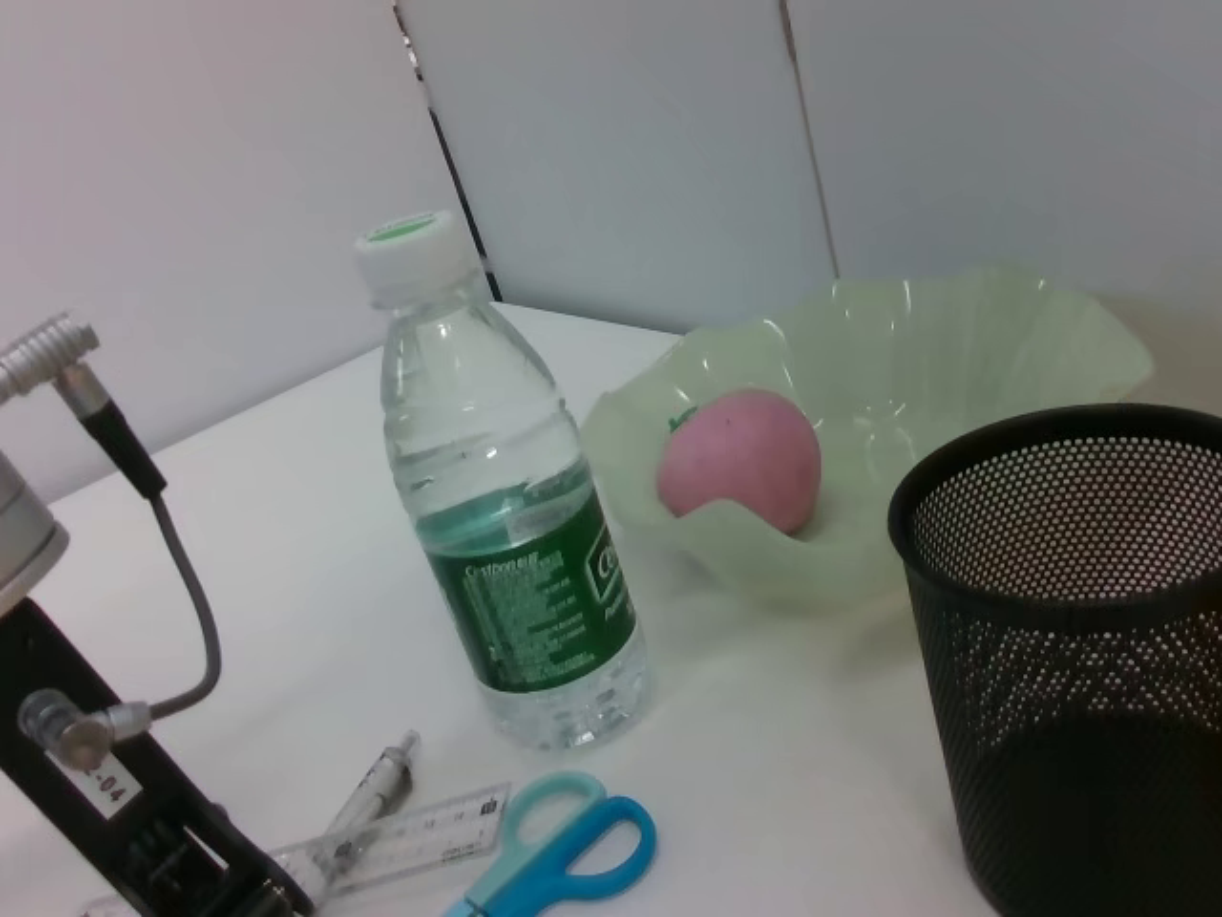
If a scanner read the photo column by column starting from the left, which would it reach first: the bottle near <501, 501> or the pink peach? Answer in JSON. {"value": "the bottle"}
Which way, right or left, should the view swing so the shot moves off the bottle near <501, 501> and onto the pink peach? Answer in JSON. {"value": "right"}
